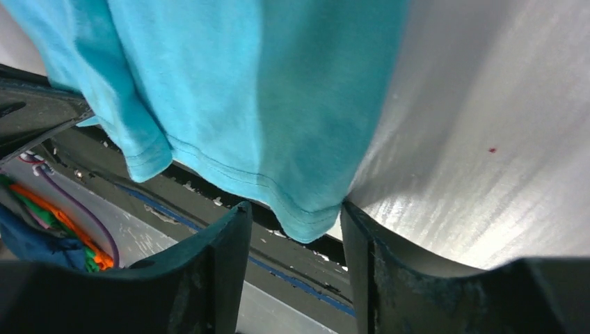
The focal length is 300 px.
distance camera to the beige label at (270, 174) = Not in view
